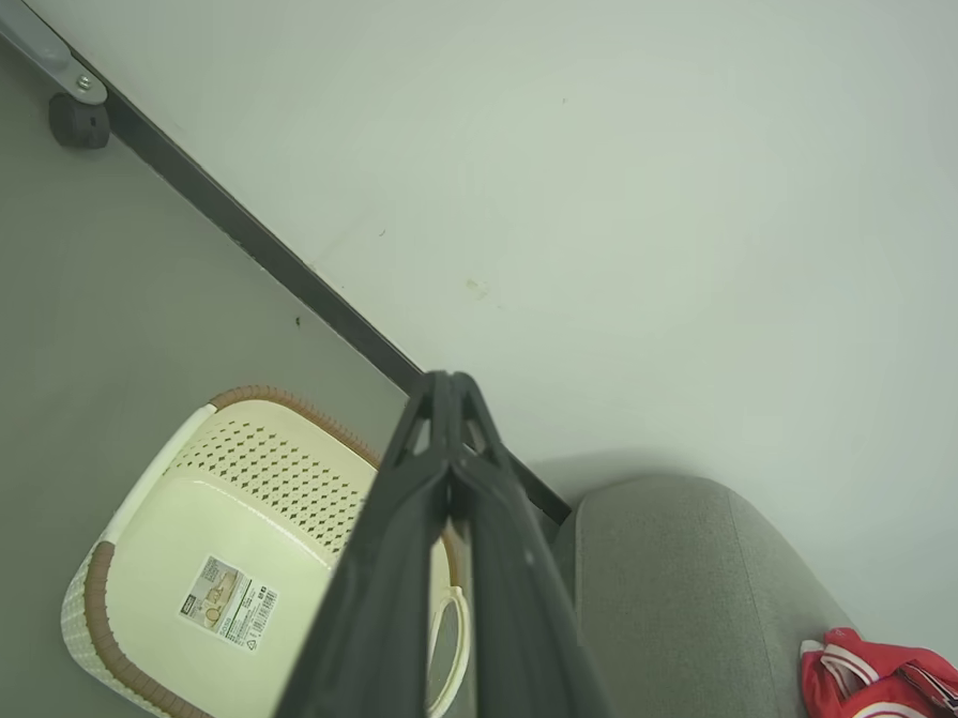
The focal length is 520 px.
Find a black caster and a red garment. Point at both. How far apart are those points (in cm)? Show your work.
Black caster: at (80, 128), depth ≈ 53.0 cm
Red garment: at (880, 687), depth ≈ 50.4 cm
Gap across the image ≈ 101.7 cm
Depth gap = 53.0 - 50.4 = 2.6 cm
Straight-line distance = sqrt(gap across the image^2 + depth gap^2) = sqrt(101.7^2 + 2.6^2) = 101.7 cm
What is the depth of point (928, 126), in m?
0.451
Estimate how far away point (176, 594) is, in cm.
45.3
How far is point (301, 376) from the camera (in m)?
0.666
